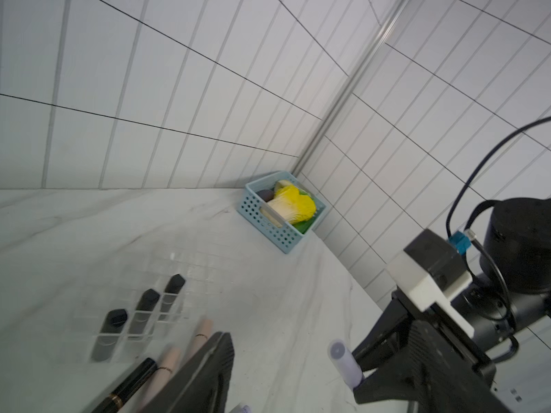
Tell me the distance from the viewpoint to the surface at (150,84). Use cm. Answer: 45.4
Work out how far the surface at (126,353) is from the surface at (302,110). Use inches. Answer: 26.9
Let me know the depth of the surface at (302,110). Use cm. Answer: 74.1
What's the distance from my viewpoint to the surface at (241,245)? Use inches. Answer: 23.0
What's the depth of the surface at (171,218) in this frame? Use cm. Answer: 53.6
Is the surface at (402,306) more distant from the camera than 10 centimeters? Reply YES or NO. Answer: YES
